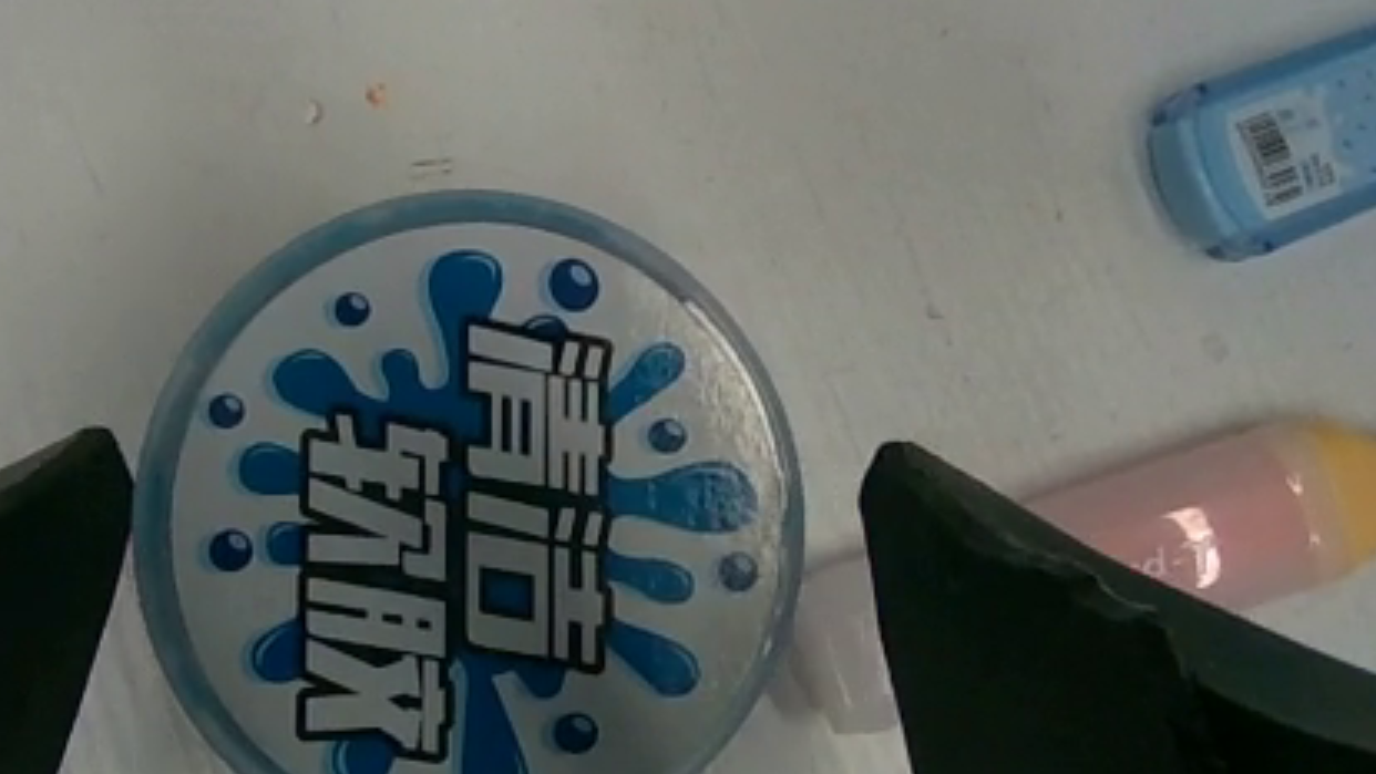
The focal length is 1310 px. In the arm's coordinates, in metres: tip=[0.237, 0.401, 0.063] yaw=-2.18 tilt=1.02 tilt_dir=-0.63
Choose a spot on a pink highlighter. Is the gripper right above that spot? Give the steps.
Pink highlighter: pixel (1271, 509)
Going straight down, the gripper lands at: (491, 473)
Offset right in the image: about 0.109 m
Offset up in the image: about -0.003 m
Image right, in the arm's axes = (cos(yaw), sin(yaw)) = (cos(-2.18), sin(-2.18)) = (-0.572, -0.820)
Image up, in the arm's axes = (-sin(yaw), cos(yaw)) = (0.820, -0.572)
Move = offset right * image right + offset up * image up = 0.109 * (-0.572, -0.820) + (-0.003) * (0.820, -0.572) = (-0.065, -0.088) m
Goal = tip + move = (0.237, 0.401) + (-0.065, -0.088) = (0.172, 0.313) m
Length of the move = sqrt((-0.065)^2 + (-0.088)^2) = 0.109 m
Lined up (within 0.02 m)? 0.109 >= 0.02, so no
